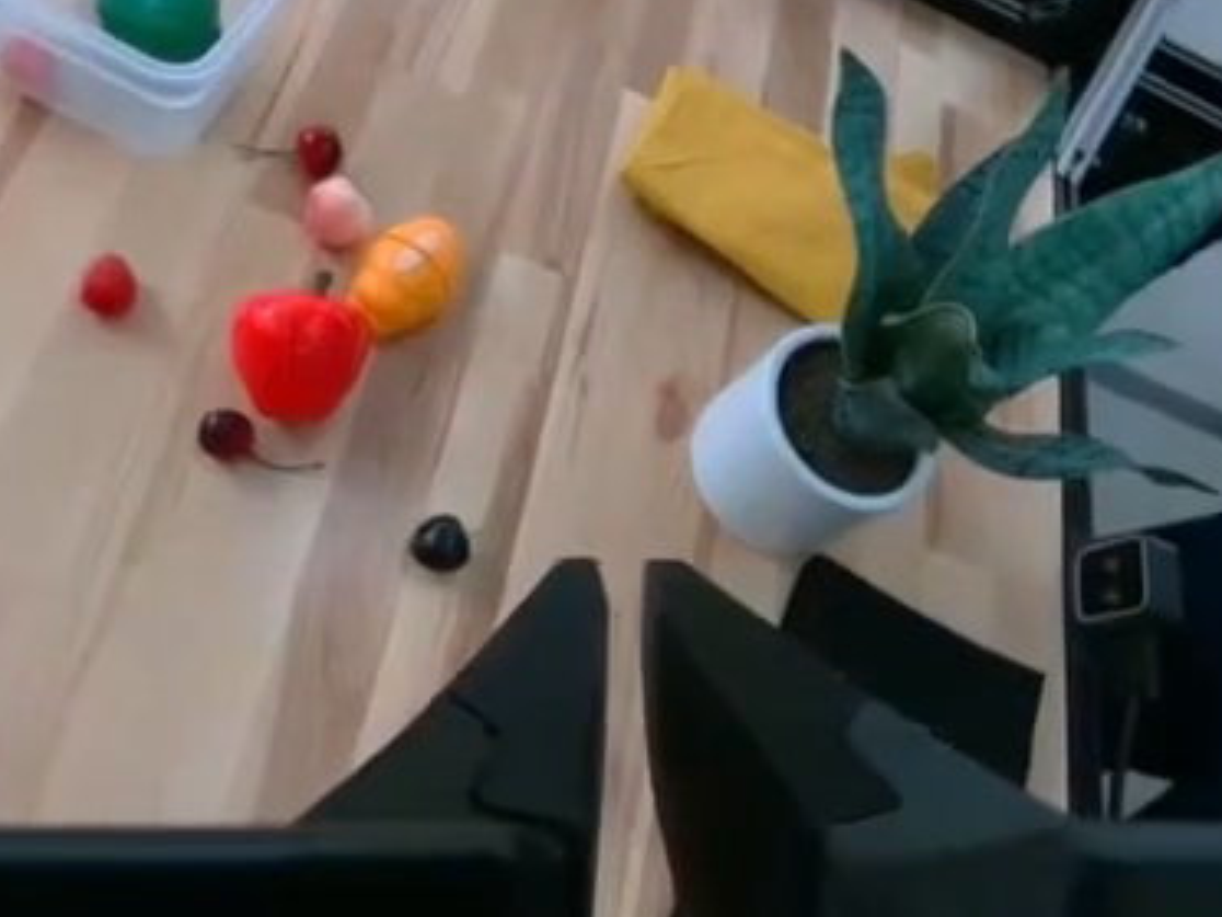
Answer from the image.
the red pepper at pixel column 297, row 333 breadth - 2.2 in
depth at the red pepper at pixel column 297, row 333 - 17.3 in
